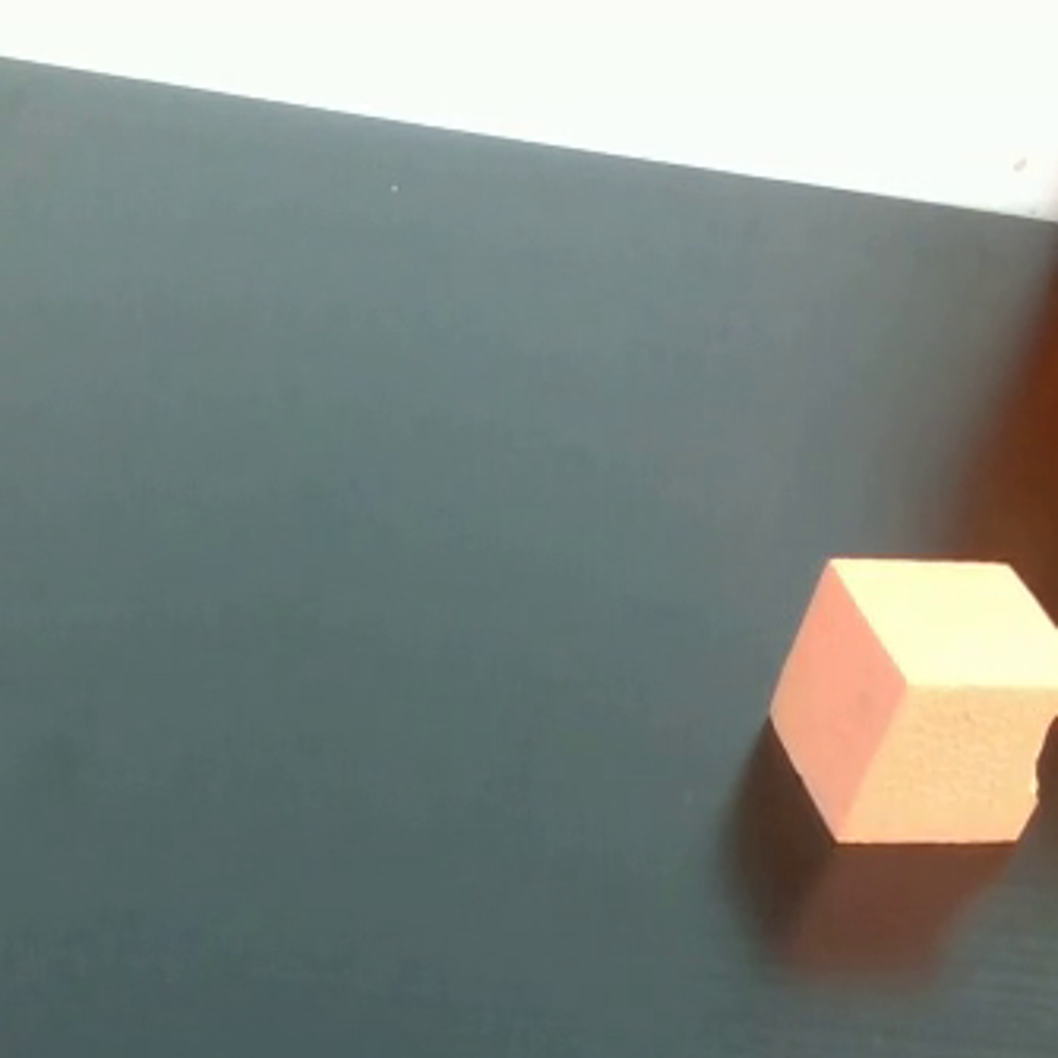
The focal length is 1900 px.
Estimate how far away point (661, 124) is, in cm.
57.3
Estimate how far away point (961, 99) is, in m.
0.573
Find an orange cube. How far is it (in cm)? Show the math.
Location: (930, 677)
Opposite edges: (933, 563), (933, 841)
Span in pixels = 841 − 563 = 278 px
Actual span ≈ 5.1 cm
Distance from the camera = focal length × actual span / span in pixels = 1900 × 5.1 / 278 = 34.9 cm
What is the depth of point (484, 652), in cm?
37.4
